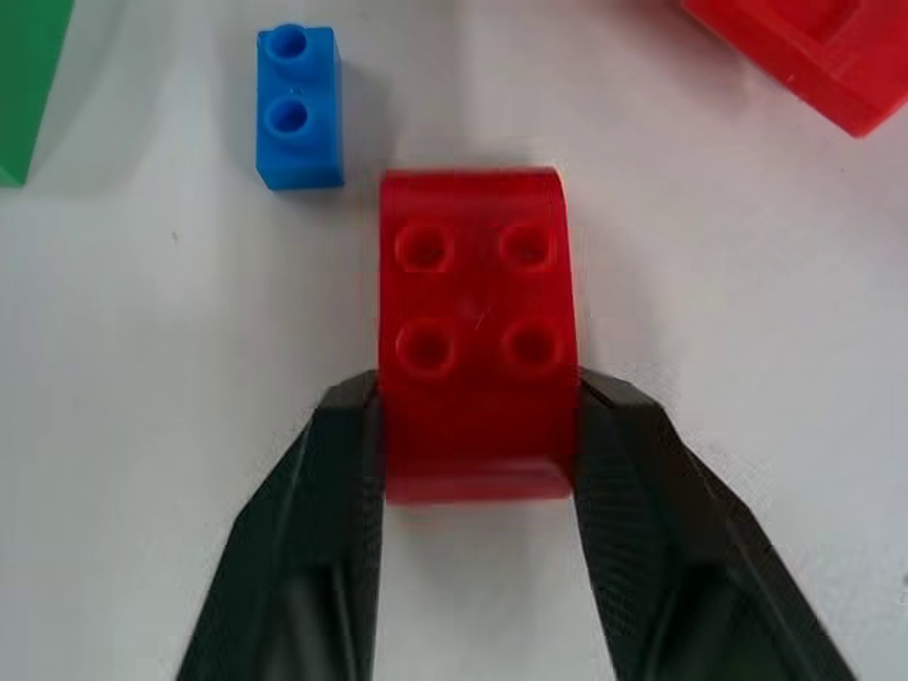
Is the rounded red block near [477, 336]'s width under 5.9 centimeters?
Yep
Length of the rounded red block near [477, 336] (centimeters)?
Somewhere around 5.4 centimeters.
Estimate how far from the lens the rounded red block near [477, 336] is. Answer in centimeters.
Estimated at 8.5 centimeters.
